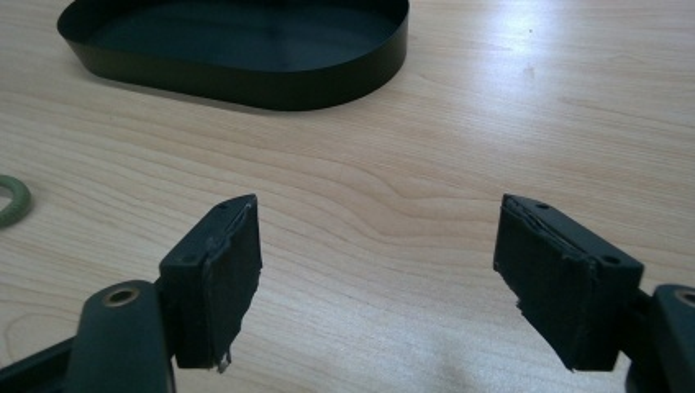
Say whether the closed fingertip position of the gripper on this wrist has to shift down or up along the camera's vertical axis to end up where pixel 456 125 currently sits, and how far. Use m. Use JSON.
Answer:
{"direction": "up", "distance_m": 0.050}

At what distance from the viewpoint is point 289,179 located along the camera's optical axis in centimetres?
19.9

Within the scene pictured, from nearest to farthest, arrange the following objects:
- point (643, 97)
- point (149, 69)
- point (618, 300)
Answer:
1. point (618, 300)
2. point (643, 97)
3. point (149, 69)

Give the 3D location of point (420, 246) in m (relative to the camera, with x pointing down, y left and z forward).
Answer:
(0.024, -0.034, 0.167)

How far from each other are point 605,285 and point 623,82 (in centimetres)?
22.8

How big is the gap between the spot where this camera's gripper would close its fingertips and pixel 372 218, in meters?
0.066

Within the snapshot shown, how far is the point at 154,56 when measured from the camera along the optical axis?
9.51 inches

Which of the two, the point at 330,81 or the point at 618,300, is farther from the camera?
the point at 330,81

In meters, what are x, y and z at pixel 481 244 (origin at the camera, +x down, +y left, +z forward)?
(0.023, -0.062, 0.165)

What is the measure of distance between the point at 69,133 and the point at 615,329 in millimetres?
306

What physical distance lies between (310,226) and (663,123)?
0.688 feet

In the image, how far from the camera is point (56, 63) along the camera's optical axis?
0.305m

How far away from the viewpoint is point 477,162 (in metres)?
0.196

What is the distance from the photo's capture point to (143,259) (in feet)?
0.571

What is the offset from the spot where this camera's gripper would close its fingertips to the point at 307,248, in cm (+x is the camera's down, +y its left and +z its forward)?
(1.8, 2.8, 5.9)

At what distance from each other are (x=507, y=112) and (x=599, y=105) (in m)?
0.056

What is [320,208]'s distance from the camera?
0.606 feet

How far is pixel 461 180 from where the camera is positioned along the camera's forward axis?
0.621 feet

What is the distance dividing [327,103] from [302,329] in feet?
0.475

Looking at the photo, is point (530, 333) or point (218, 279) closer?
point (218, 279)

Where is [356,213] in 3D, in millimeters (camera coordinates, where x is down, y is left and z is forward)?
(9, -5, 181)

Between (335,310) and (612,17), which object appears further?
(612,17)

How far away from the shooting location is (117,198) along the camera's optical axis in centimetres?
20.1

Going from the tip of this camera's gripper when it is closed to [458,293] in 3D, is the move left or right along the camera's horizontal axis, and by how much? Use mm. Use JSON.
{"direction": "right", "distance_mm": 38}

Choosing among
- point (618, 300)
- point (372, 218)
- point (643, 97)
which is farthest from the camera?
point (643, 97)

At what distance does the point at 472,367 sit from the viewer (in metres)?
0.133

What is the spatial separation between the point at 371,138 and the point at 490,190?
0.244 feet
